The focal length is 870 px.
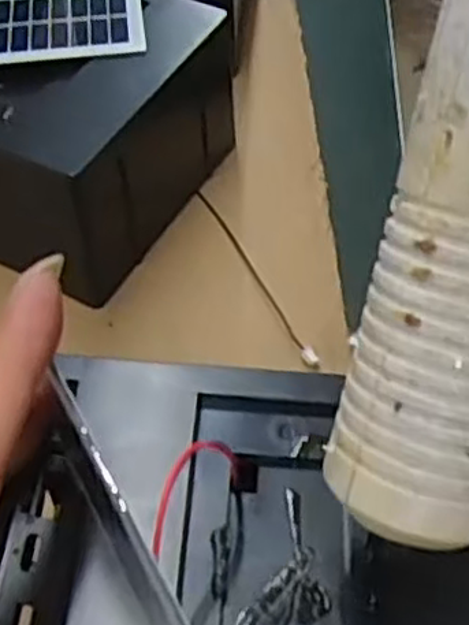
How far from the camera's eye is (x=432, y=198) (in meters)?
0.17

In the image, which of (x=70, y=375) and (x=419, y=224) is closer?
(x=419, y=224)

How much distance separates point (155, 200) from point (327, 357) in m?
0.11

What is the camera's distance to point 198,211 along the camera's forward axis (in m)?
0.39

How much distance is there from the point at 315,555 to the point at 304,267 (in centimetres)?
16.7

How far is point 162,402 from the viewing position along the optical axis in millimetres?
246

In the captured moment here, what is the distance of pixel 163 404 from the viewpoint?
0.807 ft

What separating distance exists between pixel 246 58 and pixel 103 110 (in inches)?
6.66

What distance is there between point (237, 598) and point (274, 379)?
2.40 inches

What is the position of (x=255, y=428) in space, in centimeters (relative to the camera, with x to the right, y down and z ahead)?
(0.6, 3.3, 24.8)

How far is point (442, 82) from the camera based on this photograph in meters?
0.17

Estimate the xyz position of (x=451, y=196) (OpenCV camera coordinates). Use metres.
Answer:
(0.041, -0.022, 0.165)

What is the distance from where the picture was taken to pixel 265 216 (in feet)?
1.28

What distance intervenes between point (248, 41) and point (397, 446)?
35.4 cm

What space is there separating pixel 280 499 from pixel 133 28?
21.0cm

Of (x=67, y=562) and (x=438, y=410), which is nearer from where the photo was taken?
(x=438, y=410)

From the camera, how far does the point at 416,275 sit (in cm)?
17.1

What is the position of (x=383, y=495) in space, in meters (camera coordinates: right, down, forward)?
(0.030, 0.037, 0.180)

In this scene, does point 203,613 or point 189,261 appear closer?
point 203,613

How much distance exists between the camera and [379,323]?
180mm

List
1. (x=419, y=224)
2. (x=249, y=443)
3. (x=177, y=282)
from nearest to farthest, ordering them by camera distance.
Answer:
(x=419, y=224)
(x=249, y=443)
(x=177, y=282)

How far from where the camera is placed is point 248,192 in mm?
398

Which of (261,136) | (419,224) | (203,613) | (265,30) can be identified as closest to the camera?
(419,224)
